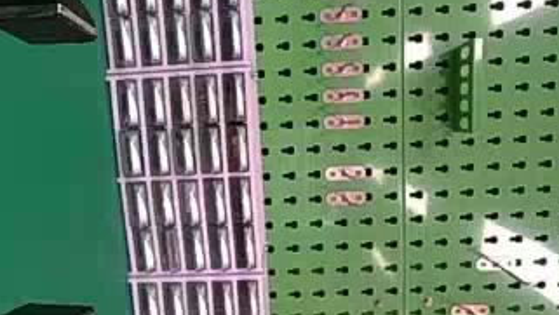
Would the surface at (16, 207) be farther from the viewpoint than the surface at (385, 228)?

no

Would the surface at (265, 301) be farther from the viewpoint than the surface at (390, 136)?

no

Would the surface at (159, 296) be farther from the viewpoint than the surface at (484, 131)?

no

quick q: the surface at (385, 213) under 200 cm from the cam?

yes

